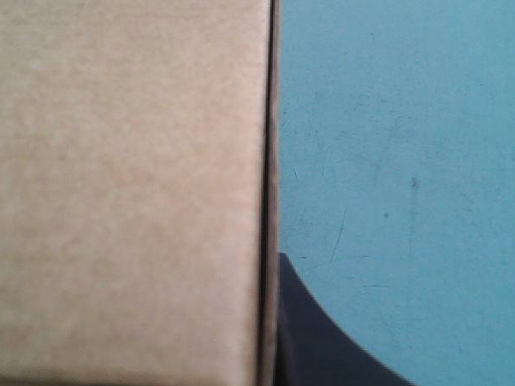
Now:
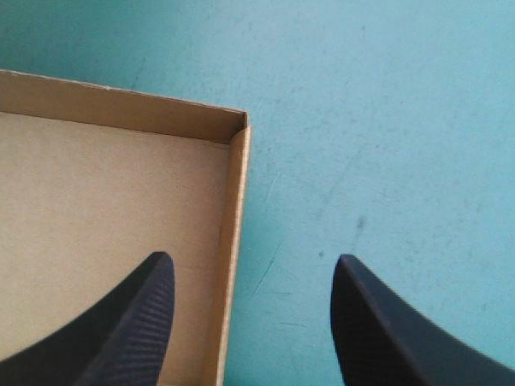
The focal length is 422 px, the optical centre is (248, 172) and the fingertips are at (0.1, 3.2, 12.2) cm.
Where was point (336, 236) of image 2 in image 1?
[396, 198]
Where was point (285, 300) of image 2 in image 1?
[363, 263]
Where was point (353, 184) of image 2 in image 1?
[398, 151]
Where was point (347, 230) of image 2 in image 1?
[404, 190]
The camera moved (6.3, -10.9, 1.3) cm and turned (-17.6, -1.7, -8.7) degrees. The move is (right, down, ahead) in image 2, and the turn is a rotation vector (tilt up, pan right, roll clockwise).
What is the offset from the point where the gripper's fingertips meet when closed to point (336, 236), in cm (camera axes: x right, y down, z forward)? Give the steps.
Same point in image 1: (396, 198)
Lens distortion: small
With the camera's turn undone = (396, 198) rotated by (17.6, 1.7, 8.7) degrees = (418, 91)
Shift in y = 91 - 236 = -145 px
Pixels from centre = 91 - 172 = -81 px
Depth = (focal length · move down - pixels from centre · move ahead) / shift = (422 · (-10.9) - (-81) · 1.3) / (-145) = (-4599.8 - (-105.3)) / (-145) = -4494.5 / (-145) = 31.0 cm
Right of the camera = (x - centre x) · depth / focal length = (336 - 248) · 31.0 / 422 = 6.5 cm
Down from the camera = (y - centre y) · depth / focal length = (236 - 172) · 31.0 / 422 = 4.7 cm
Offset = (right, down, depth) - fingertips = (6.5, 4.7, 31.0) - (0.1, 3.2, 12.2) = (6.4, 1.5, 18.8) cm
Would the fingertips close on that exact spot? no
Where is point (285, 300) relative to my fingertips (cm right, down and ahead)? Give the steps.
Same point in image 1: (363, 263)
Lens distortion: small
With the camera's turn undone = (363, 263) rotated by (17.6, 1.7, 8.7) degrees = (369, 150)
Shift in y = 150 - 300 = -150 px
Pixels from centre = 150 - 172 = -22 px
Depth = (focal length · move down - pixels from centre · move ahead) / shift = (422 · (-10.9) - (-22) · 1.3) / (-150) = (-4599.8 - (-28.6)) / (-150) = -4571.2 / (-150) = 30.5 cm
Right of the camera = (x - centre x) · depth / focal length = (285 - 248) · 30.5 / 422 = 2.7 cm
Down from the camera = (y - centre y) · depth / focal length = (300 - 172) · 30.5 / 422 = 9.3 cm
Offset = (right, down, depth) - fingertips = (2.7, 9.3, 30.5) - (0.1, 3.2, 12.2) = (2.6, 6.1, 18.3) cm
Would the fingertips close on that exact spot? no
